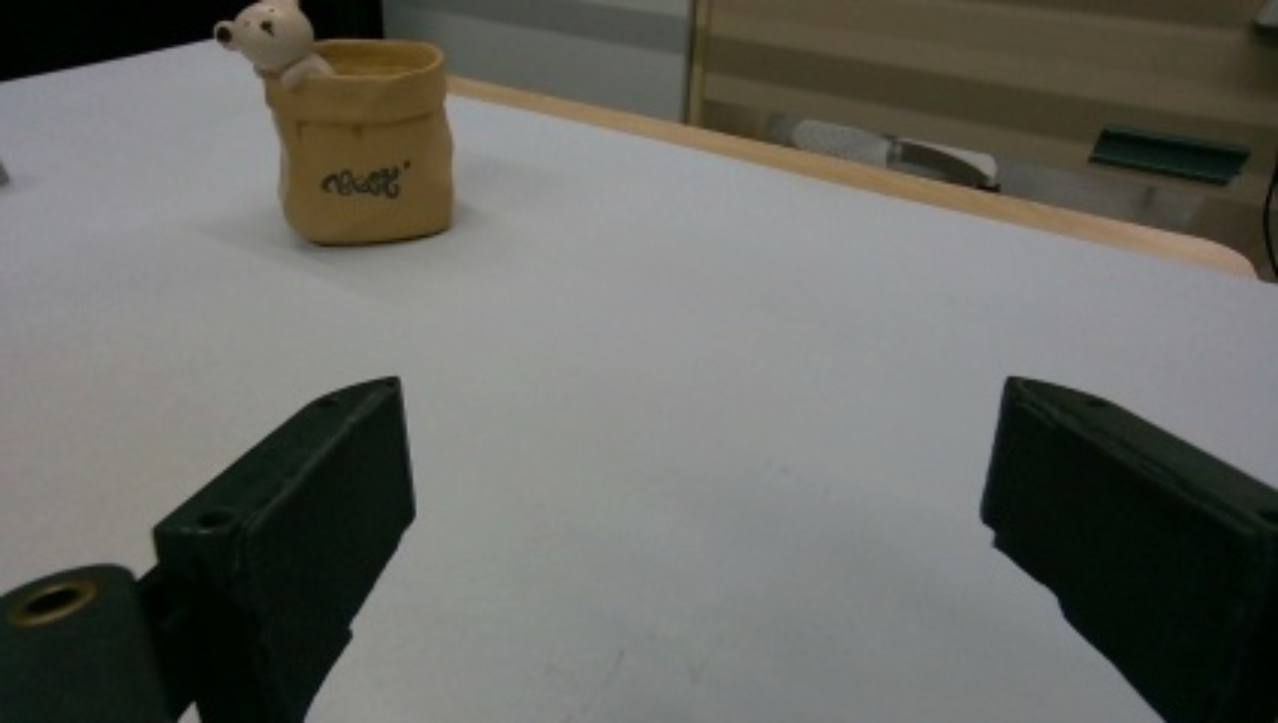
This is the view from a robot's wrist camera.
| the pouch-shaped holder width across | 71 mm. |
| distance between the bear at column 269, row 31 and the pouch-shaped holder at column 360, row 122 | 43 mm. |
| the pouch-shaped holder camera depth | 273 mm. |
